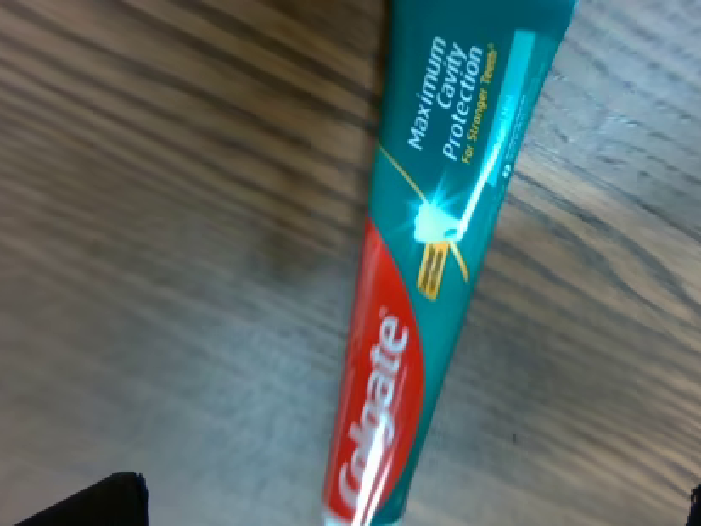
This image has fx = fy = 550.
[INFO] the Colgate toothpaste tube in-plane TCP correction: Right: 11 mm; up: 70 mm.
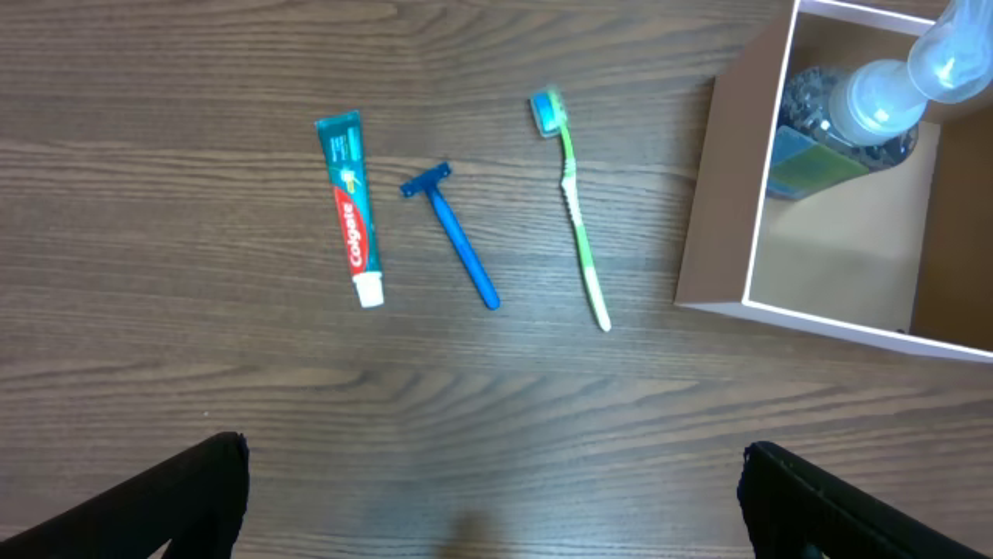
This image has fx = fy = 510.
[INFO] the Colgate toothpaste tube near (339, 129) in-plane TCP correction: Left: 119 mm; up: 8 mm.
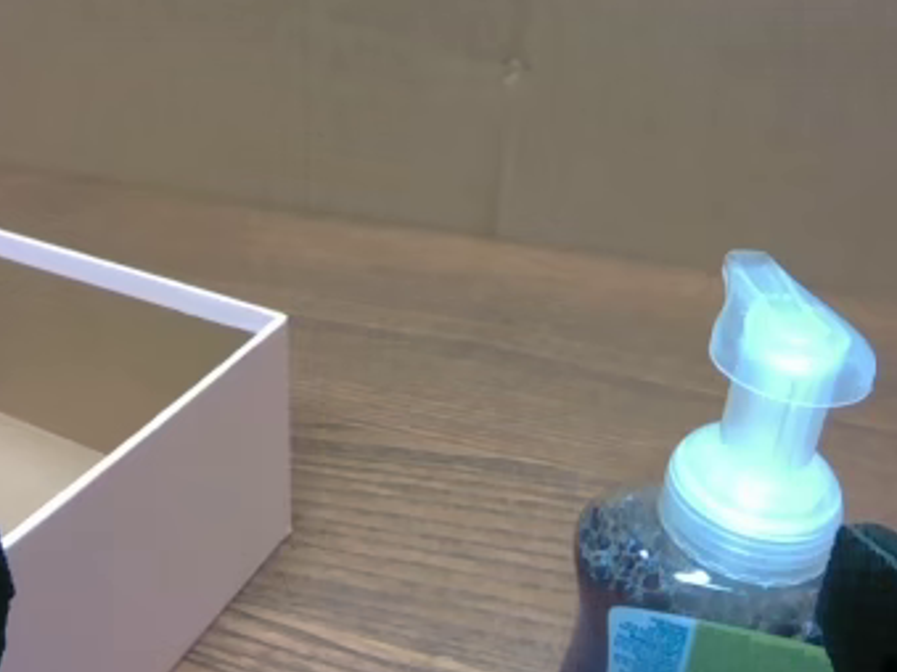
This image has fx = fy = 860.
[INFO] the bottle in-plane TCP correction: Right: 73 mm; down: 109 mm.
